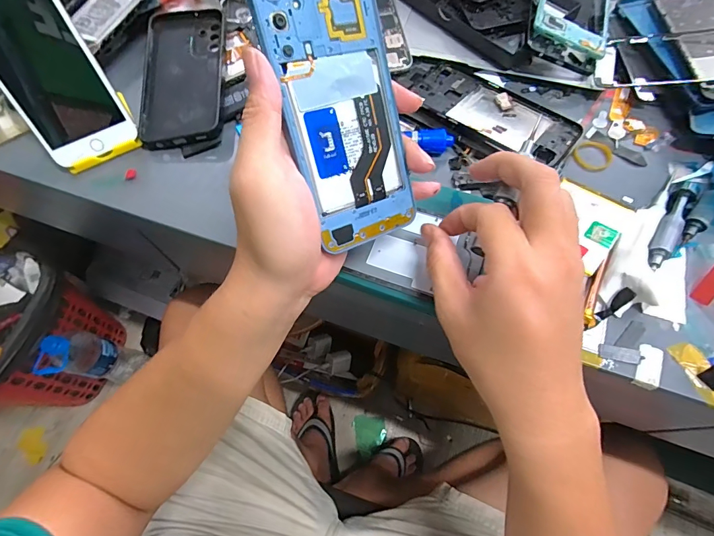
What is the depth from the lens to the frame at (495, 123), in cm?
37.4
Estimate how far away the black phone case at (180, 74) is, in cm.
39.6
